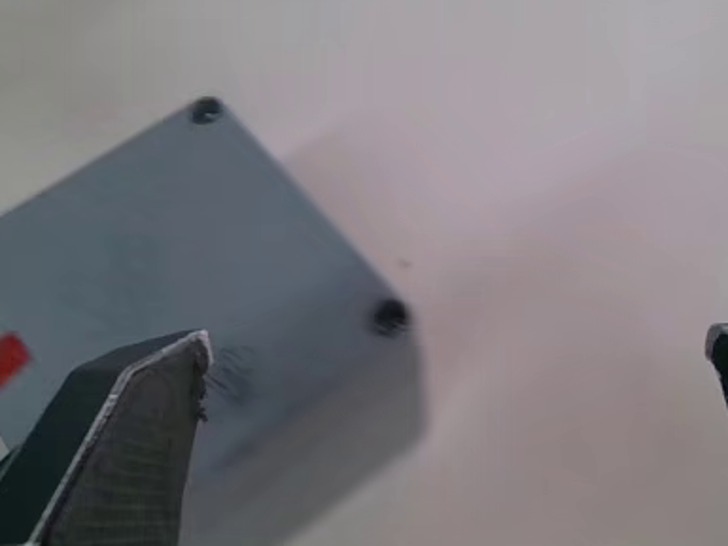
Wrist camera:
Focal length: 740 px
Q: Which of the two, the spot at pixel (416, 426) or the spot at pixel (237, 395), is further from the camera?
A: the spot at pixel (416, 426)
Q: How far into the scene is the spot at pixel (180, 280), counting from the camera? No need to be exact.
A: 14cm
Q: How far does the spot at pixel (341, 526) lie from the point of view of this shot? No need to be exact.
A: 17cm
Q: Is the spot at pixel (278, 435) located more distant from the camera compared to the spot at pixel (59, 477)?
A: yes
